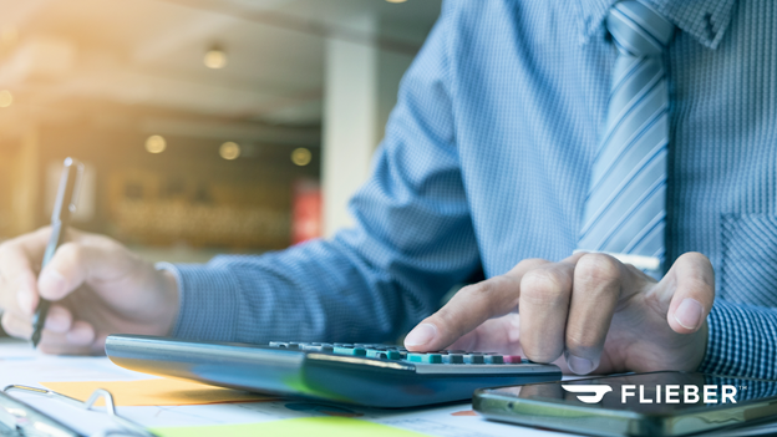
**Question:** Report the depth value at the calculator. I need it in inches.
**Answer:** ~14.1 inches

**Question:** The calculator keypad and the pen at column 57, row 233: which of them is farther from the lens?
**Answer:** the pen

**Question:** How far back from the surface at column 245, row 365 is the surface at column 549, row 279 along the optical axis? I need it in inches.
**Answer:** ~2.8 inches

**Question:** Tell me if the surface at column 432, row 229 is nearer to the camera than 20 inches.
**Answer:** no

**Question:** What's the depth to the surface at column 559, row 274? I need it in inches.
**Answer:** ~17.3 inches

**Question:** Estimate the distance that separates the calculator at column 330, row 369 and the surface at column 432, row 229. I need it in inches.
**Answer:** ~16.8 inches

